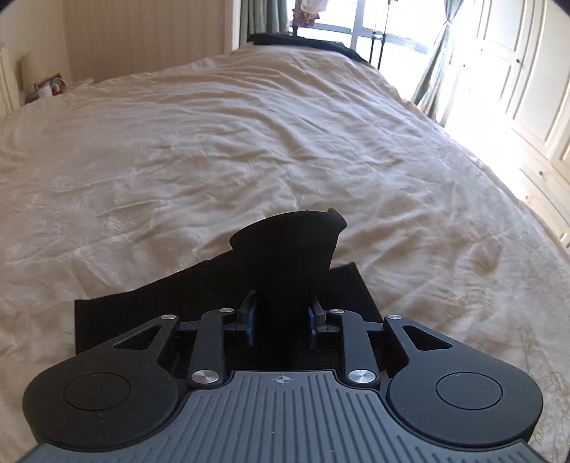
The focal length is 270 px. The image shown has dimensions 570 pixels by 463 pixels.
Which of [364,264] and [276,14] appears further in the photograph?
[276,14]

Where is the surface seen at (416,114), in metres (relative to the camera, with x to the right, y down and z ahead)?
(0.480, -0.448, 0.791)

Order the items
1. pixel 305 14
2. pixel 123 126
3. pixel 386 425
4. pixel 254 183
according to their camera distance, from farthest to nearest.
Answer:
1. pixel 305 14
2. pixel 123 126
3. pixel 254 183
4. pixel 386 425

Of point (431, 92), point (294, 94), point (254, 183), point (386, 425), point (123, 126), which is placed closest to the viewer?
point (386, 425)

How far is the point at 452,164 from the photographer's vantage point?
0.51m

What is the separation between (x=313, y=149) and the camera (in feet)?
1.55

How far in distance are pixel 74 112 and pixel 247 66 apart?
0.71m

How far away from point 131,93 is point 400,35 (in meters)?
2.53

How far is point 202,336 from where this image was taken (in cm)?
8.0

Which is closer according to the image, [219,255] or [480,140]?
[219,255]

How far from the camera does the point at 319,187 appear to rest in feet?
1.29

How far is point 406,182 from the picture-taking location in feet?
1.39

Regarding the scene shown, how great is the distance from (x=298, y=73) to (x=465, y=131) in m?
1.64

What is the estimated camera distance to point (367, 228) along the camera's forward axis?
0.34m

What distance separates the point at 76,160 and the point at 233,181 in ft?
1.35

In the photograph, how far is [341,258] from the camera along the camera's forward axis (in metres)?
0.31

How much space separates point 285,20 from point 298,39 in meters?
1.25

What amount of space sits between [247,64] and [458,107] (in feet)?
6.02

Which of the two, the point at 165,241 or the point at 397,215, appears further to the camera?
the point at 397,215

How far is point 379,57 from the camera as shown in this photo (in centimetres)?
181.4

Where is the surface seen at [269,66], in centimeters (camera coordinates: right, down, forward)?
(-5.4, -63.7, 82.5)

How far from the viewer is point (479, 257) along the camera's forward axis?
318mm

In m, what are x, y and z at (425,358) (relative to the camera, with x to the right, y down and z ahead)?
(0.041, 0.035, 0.063)
